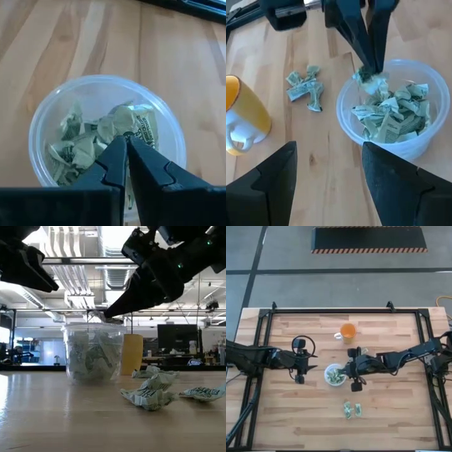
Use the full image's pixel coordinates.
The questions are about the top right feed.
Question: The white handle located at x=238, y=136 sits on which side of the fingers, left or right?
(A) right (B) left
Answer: B

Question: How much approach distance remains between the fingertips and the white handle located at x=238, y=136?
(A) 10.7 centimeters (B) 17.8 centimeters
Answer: B

